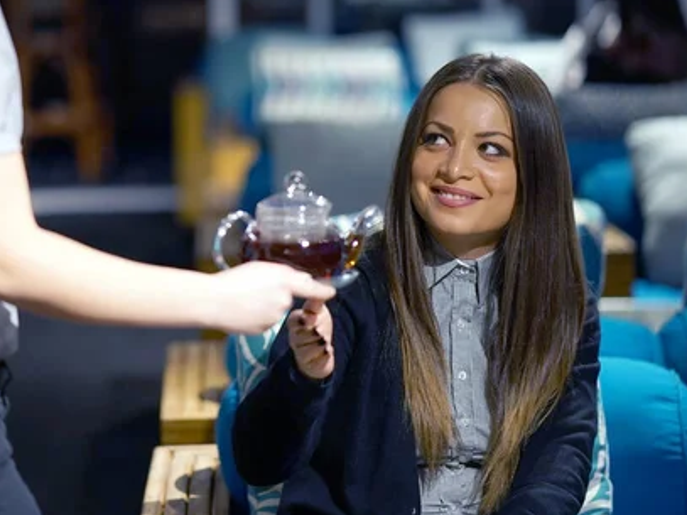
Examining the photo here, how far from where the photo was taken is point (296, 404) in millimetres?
2066

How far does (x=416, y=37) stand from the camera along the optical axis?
32.6 feet

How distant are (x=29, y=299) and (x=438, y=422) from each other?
2.86ft

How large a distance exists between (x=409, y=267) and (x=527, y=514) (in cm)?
38

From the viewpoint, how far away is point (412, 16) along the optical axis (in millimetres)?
10684

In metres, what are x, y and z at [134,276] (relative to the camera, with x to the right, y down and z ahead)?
(-0.19, 0.02, 1.45)

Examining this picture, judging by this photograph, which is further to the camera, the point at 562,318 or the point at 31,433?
the point at 31,433

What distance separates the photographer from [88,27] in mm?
10896

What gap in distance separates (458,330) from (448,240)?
0.43 ft

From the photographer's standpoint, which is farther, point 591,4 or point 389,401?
point 591,4

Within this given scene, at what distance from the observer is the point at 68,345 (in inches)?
251

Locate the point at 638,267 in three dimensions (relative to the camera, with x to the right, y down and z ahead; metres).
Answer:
(0.92, 0.03, 5.00)

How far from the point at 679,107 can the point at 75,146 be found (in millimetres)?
6396

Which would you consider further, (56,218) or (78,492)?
(56,218)

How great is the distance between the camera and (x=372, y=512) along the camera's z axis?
216 centimetres

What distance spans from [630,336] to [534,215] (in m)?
0.75

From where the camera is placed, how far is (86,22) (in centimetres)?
1086

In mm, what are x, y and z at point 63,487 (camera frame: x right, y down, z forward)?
(-778, 637, 4413)

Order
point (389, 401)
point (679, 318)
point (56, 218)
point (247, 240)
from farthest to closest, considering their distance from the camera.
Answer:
point (56, 218) > point (679, 318) > point (389, 401) > point (247, 240)

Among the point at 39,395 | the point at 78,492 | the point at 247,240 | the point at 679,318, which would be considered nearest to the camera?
the point at 247,240

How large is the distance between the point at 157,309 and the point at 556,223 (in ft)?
3.12

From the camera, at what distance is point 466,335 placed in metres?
2.27

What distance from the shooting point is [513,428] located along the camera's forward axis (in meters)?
2.18
